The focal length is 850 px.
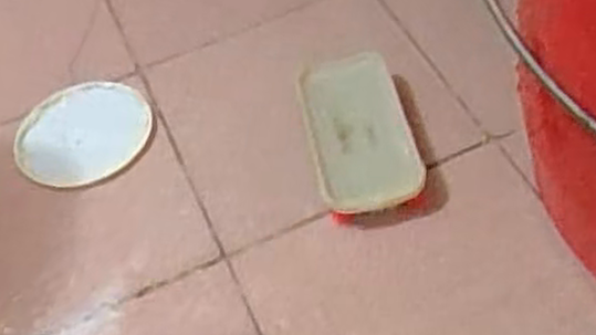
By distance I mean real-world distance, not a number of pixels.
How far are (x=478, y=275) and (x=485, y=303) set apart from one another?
0.76 inches

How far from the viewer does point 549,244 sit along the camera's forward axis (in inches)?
20.69

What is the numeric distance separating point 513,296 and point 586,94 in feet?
0.532

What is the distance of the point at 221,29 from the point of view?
696 millimetres

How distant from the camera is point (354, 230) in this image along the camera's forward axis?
56.0cm

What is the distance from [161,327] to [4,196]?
0.549ft

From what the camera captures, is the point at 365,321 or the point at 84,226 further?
the point at 84,226

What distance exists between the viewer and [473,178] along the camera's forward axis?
1.890ft

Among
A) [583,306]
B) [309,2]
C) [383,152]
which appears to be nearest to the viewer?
[583,306]

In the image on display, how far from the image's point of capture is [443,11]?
0.713 m

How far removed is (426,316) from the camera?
0.512 metres

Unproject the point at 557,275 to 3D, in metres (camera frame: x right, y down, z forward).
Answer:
(0.159, 0.066, 0.511)

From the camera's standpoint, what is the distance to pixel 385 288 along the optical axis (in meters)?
0.528

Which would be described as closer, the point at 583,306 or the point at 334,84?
the point at 583,306

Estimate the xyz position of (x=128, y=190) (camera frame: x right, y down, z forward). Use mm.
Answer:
(-119, 16, 610)

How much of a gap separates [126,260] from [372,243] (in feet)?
0.530

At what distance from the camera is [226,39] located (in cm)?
68.7

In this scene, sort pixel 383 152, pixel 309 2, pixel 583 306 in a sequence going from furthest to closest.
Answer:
pixel 309 2
pixel 383 152
pixel 583 306

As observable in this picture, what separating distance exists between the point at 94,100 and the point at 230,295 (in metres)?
0.215

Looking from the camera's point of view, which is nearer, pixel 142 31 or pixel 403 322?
pixel 403 322

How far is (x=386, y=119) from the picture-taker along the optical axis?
0.578 metres

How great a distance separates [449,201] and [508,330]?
0.100 metres

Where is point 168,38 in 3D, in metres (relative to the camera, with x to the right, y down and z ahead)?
(-0.105, -0.105, 0.694)
